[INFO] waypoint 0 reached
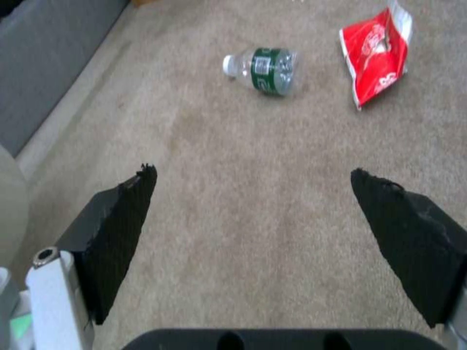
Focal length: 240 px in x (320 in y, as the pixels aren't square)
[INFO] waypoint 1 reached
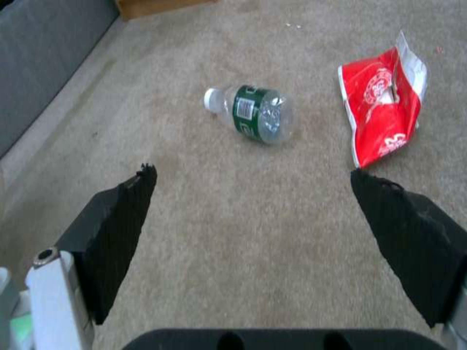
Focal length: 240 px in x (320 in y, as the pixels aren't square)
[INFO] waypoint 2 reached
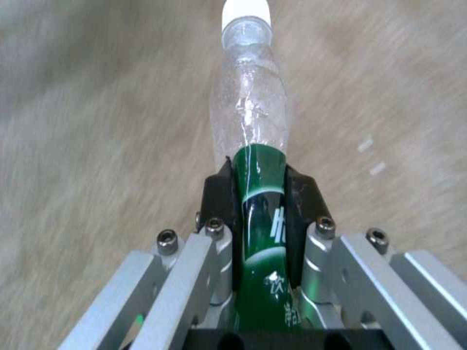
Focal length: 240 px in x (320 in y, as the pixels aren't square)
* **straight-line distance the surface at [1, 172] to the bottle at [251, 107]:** 39.5 centimetres
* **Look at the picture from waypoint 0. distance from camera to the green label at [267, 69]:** 41.5 centimetres
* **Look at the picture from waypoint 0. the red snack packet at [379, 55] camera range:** 37.0 centimetres
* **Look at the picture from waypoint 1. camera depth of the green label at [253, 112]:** 34.5 centimetres
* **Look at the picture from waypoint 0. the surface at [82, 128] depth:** 62.6 centimetres
